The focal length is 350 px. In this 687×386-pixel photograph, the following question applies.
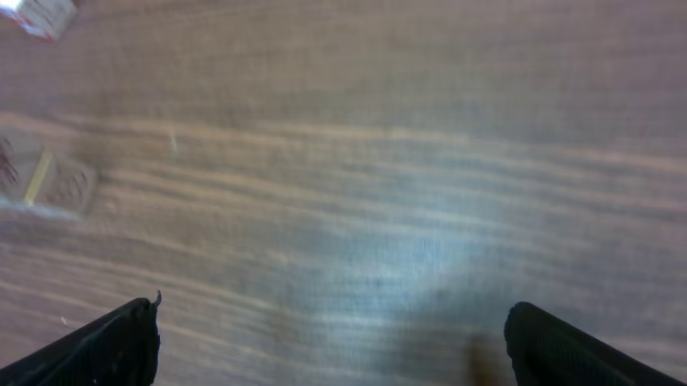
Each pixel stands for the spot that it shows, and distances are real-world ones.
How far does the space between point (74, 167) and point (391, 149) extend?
16.9 cm

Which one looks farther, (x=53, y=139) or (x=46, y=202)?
(x=53, y=139)

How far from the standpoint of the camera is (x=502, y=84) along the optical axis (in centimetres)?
16.9

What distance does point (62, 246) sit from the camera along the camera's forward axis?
0.191 metres

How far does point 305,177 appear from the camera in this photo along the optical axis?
175 millimetres

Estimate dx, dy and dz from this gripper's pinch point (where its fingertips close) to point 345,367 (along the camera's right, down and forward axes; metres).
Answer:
(0.002, 0.038, 0.049)

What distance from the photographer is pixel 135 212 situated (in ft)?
0.617

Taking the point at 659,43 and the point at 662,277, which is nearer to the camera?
the point at 662,277

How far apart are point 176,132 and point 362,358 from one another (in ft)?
0.515

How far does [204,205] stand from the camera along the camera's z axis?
7.13 inches

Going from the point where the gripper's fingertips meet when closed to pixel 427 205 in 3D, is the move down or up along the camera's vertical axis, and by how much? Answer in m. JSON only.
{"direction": "up", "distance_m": 0.029}

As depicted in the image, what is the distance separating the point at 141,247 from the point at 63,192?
51 millimetres

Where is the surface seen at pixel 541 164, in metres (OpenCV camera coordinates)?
(0.089, -0.012, 0.154)

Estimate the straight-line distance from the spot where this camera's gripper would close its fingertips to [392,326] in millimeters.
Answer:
59

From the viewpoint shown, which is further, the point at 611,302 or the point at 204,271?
the point at 204,271

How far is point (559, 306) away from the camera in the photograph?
0.443ft

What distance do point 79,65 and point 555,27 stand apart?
29.3cm

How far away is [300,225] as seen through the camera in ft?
0.548

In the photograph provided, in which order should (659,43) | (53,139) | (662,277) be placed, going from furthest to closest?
(53,139), (659,43), (662,277)

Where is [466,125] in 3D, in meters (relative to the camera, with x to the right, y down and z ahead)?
(0.060, -0.031, 0.166)

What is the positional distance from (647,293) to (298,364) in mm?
139

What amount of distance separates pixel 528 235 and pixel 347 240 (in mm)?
77

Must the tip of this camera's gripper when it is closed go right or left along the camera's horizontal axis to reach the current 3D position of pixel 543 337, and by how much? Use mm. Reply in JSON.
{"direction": "right", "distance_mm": 47}

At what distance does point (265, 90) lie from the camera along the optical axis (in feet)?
0.647

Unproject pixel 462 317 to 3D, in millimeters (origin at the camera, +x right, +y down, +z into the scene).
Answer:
(49, 51, 140)

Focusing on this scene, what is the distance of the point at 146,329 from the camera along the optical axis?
0.297ft

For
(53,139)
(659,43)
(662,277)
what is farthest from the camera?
(53,139)
